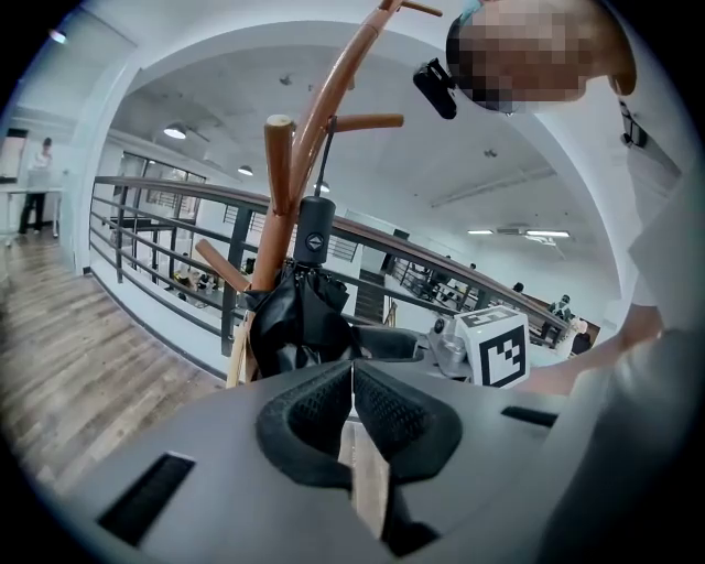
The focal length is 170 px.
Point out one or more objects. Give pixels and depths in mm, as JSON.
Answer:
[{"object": "umbrella", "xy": [304, 318], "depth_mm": 147}]

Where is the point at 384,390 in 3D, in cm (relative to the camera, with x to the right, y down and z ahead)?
(1.7, 5.8, 7.5)

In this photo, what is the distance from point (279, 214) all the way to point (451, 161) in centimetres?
459.1

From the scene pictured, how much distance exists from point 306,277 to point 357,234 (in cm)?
57.7

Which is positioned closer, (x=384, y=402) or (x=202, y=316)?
(x=384, y=402)

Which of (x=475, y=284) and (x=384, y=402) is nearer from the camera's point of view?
(x=384, y=402)

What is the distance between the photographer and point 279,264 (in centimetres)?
16.3

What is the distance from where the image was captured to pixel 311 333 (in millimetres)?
150

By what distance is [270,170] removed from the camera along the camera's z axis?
104 millimetres

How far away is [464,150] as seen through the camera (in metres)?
2.495

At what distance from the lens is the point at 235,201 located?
0.629 metres

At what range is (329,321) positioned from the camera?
15.4cm

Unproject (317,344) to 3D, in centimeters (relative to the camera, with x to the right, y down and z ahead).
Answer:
(-3.4, 6.3, 15.3)

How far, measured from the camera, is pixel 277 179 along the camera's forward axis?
0.113 meters

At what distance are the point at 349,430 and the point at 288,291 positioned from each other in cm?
102.3

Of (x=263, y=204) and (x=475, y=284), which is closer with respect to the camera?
(x=263, y=204)

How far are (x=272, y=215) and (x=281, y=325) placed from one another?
11.0 cm

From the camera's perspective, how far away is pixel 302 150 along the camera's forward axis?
141 millimetres
